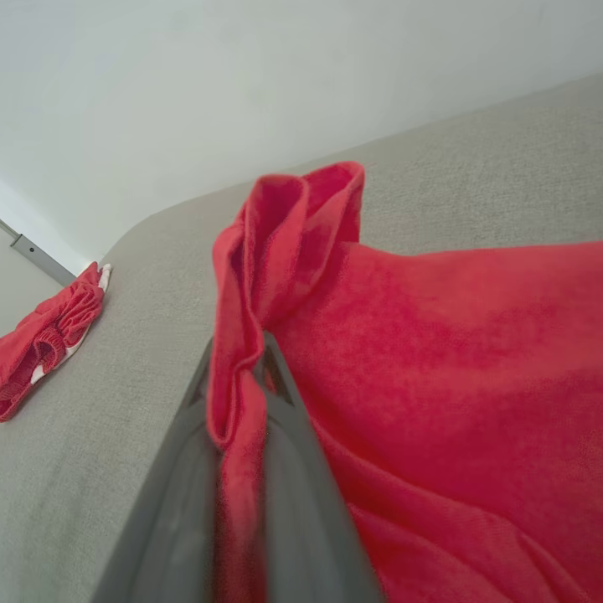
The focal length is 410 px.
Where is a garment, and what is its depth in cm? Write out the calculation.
Pixel: (34, 348)
Endpoints: (25, 317), (68, 359)
Apparent span = √((68 − 25)² + (359 − 317)²) = 60 px
True span ≈ 7.0 cm
Depth = focal length × true span / apparent span = 410 × 7.0 / 60 = 47.8 cm
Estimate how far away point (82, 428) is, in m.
0.355
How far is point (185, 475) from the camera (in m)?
0.068
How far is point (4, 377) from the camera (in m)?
0.431
